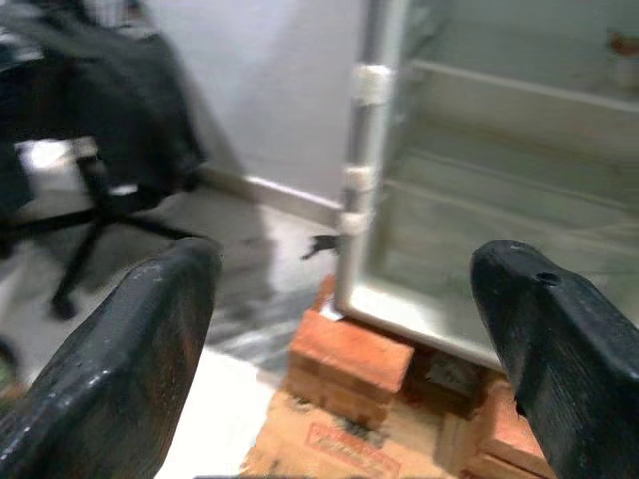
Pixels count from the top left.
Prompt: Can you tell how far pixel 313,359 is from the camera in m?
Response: About 0.716 m.

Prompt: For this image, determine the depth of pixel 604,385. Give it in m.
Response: About 0.058 m.

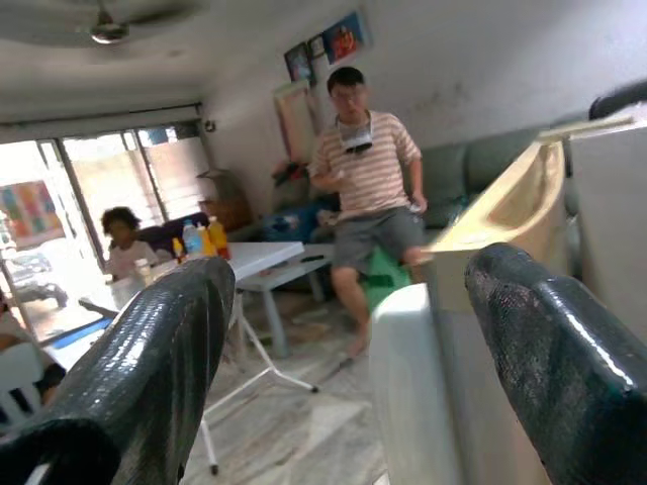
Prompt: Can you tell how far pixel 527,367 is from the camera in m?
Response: About 0.074 m.

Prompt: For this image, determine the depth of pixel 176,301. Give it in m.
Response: About 0.072 m.

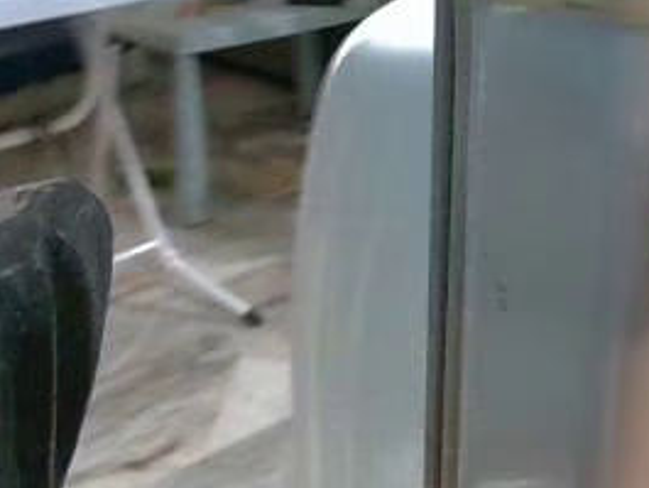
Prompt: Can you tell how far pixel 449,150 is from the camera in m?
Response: About 0.112 m.

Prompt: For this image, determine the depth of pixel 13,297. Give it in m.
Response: About 0.076 m.

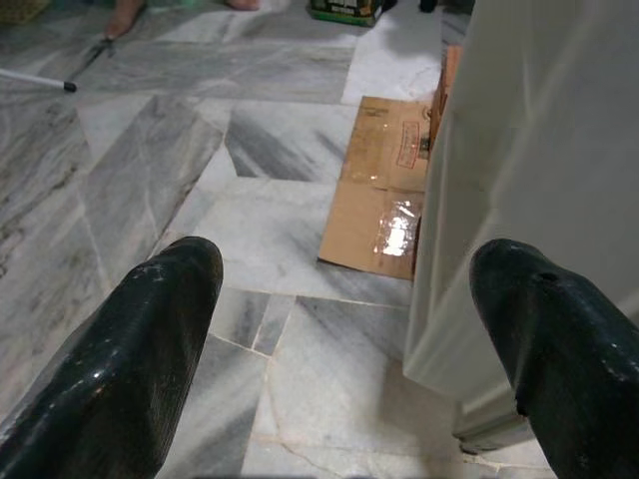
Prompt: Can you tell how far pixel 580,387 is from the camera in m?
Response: About 0.061 m.

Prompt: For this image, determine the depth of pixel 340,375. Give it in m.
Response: About 0.771 m.

